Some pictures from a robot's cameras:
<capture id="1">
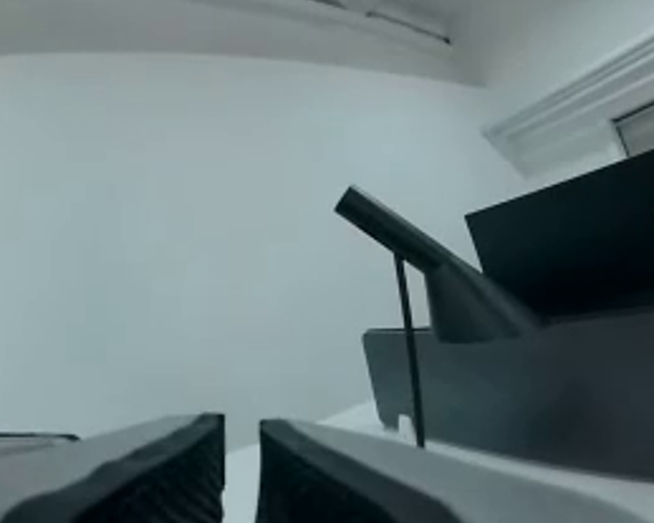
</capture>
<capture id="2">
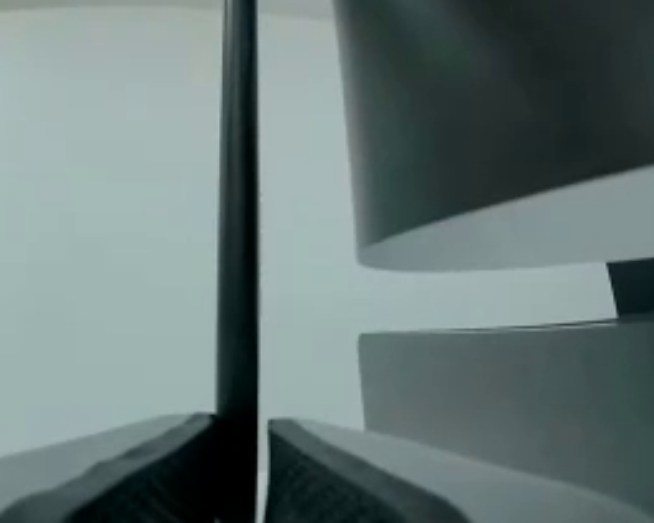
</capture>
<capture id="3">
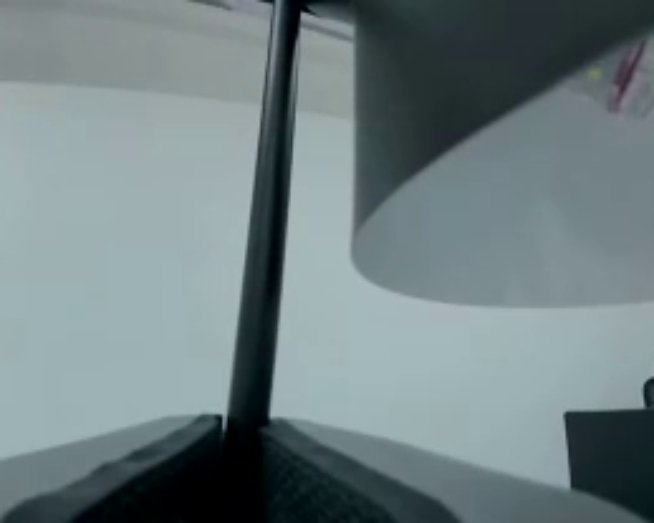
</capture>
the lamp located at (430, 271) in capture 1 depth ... 1.6 ft
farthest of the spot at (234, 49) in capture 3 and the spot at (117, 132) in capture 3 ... the spot at (234, 49) in capture 3
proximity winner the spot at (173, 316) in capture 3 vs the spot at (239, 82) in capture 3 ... the spot at (173, 316) in capture 3
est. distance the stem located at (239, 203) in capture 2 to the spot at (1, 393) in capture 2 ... 4.7 ft
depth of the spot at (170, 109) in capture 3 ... 5.0 ft
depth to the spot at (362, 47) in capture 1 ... 9.1 ft
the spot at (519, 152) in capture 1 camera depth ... 11.0 ft
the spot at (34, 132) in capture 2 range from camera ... 3.7 ft
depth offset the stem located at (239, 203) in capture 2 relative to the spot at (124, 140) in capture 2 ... -3.8 ft
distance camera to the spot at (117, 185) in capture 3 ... 4.4 ft
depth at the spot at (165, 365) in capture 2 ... 3.9 ft
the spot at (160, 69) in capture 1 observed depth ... 5.5 ft
